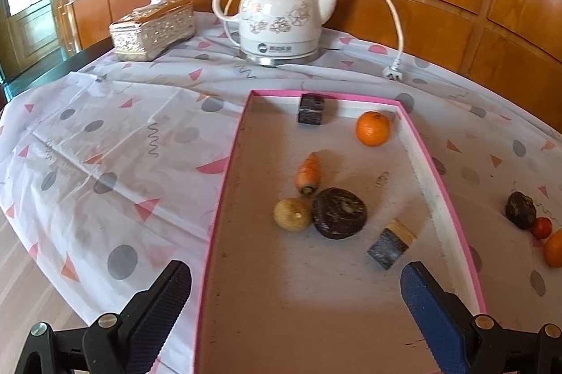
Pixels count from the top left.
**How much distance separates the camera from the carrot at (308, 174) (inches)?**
9.4 inches.

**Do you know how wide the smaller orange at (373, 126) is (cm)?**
3.8 centimeters.

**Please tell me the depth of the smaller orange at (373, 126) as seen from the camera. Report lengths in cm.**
28.0 centimeters.

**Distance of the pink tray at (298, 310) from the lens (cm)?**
17.6 centimeters.

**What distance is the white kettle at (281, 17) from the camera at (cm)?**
38.4 centimeters.

